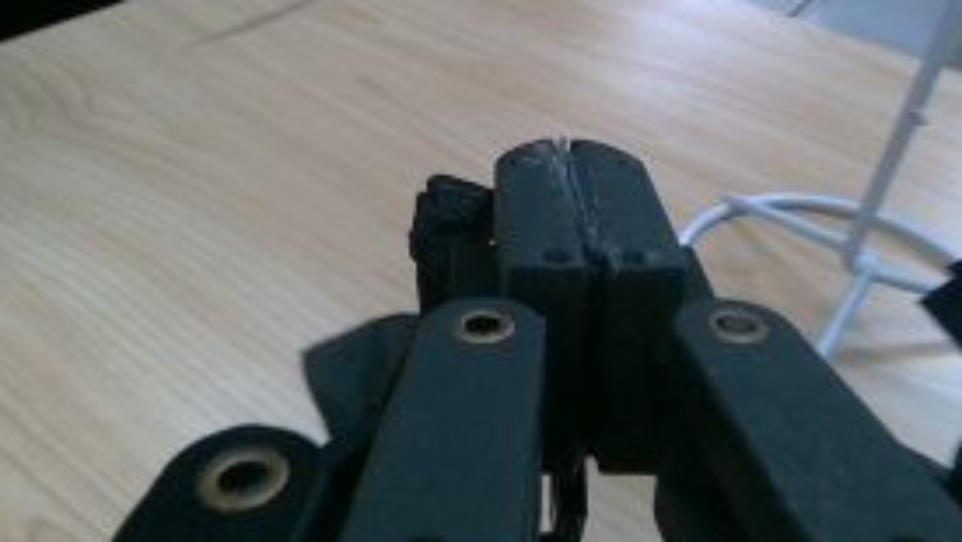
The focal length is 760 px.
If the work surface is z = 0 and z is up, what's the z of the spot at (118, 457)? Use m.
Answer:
approximately 0.000 m
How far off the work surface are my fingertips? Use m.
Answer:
approximately 0.131 m
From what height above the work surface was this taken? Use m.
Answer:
approximately 0.204 m
